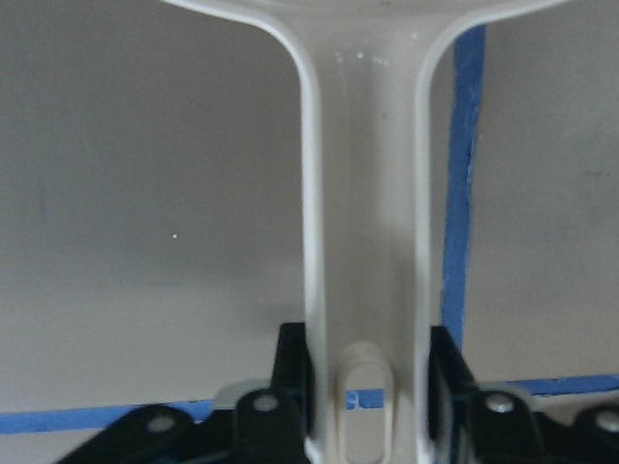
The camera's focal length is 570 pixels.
Point (x=187, y=291) is at a depth of 21 cm.
Seen from the camera, point (x=116, y=238) lies at a depth of 20 cm.
From the viewpoint of this photo, point (x=256, y=313) is 21 cm away.
From point (x=256, y=313) to point (x=187, y=291) it is 3 cm.
The range from the camera to point (x=478, y=53) is 19 cm.
